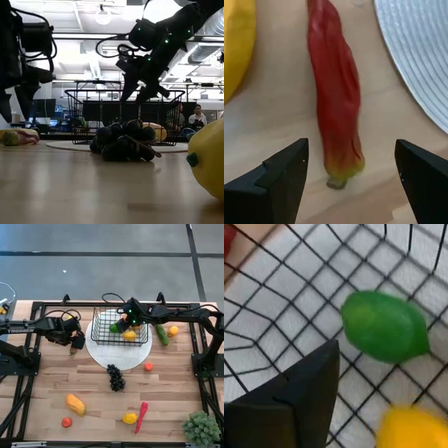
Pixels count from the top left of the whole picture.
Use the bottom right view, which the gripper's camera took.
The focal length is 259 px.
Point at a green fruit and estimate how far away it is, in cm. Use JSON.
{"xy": [383, 327], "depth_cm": 18.0}
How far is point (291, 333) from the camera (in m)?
0.242
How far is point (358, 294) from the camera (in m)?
0.196
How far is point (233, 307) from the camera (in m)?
0.265
